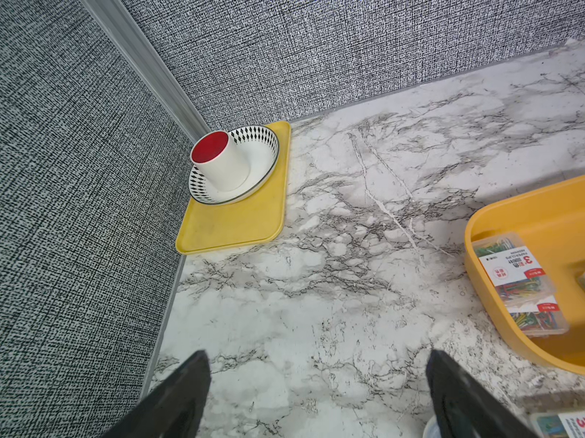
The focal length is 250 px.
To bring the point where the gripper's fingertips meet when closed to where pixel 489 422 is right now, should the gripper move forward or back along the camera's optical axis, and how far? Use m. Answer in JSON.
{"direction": "back", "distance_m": 0.039}

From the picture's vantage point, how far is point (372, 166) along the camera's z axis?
0.42 m

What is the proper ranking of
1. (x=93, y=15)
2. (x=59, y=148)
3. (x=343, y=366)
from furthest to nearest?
(x=93, y=15), (x=59, y=148), (x=343, y=366)

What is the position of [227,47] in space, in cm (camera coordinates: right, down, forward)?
(-13.0, -32.9, 52.1)

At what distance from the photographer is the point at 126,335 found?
41.9cm

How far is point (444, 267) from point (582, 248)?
148mm

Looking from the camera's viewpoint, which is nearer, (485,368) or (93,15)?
(485,368)

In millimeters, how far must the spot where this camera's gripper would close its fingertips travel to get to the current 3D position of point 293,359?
247

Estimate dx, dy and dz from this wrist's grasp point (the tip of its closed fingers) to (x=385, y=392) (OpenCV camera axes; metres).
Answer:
(0.094, 0.127, 0.165)

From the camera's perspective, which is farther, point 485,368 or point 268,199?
point 268,199

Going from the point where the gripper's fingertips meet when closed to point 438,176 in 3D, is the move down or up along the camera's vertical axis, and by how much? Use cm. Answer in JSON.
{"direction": "up", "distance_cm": 11.4}

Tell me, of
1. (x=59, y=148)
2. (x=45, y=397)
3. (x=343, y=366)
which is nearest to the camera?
(x=343, y=366)

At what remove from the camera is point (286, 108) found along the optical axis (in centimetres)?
60.1

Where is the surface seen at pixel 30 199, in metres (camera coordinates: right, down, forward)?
(-0.328, -0.023, 0.343)

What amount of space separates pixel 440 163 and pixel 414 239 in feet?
0.45

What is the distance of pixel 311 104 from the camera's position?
58.4 cm

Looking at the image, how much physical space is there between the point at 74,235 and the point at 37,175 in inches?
3.24

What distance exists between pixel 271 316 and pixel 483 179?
0.36 m

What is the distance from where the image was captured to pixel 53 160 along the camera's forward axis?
14.65 inches

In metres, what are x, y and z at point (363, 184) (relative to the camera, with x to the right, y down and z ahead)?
(0.123, -0.056, 0.412)

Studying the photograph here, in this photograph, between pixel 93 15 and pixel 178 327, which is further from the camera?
pixel 93 15

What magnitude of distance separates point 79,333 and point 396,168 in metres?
0.52

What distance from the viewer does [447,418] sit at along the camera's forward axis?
0.07 m

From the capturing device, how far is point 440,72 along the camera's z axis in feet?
1.64

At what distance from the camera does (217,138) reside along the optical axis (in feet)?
1.59

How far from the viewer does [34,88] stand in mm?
366
